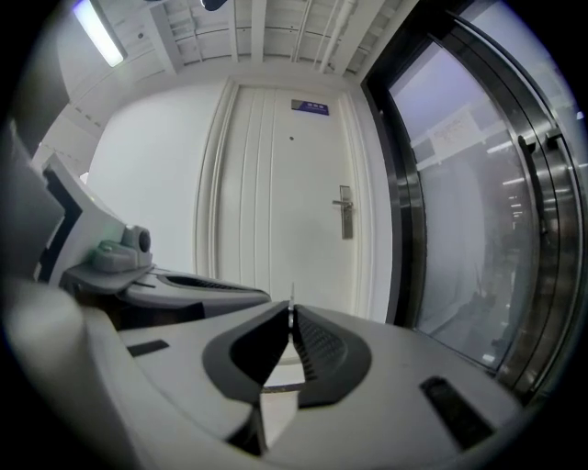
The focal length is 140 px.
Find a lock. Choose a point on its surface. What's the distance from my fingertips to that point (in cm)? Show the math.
Where the fingertips would meet: at (285, 298), depth ≈ 10.7 cm
Lock: at (345, 212), depth ≈ 81.1 cm
Ahead = object depth − fingertip depth = 81.1 − 10.7 = 70.4 cm
Right of the fingertips ≈ 32.4 cm
Down from the fingertips ≈ -17.9 cm
Distance = √(ahead² + right² + down²) = √(70.4² + 32.4² + (-17.9)²) = 79.5 cm
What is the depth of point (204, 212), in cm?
64.4
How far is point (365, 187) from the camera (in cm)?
80.4
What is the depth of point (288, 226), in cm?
76.0
